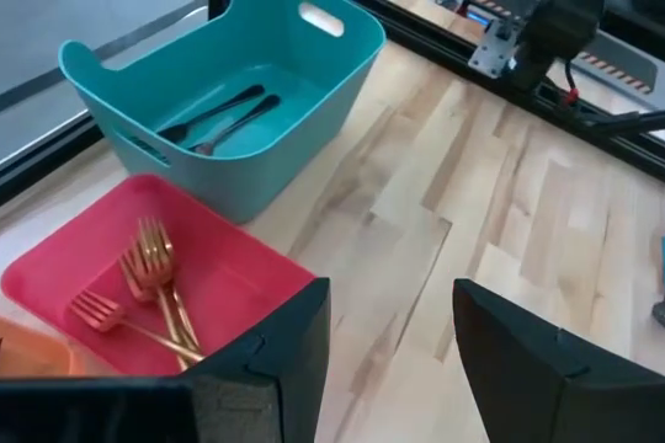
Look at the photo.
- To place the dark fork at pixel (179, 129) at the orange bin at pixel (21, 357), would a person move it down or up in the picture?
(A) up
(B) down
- B
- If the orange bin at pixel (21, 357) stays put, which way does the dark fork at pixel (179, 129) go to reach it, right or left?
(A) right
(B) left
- B
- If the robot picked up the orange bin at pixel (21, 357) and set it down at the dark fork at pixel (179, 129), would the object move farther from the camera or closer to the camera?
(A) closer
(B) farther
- B
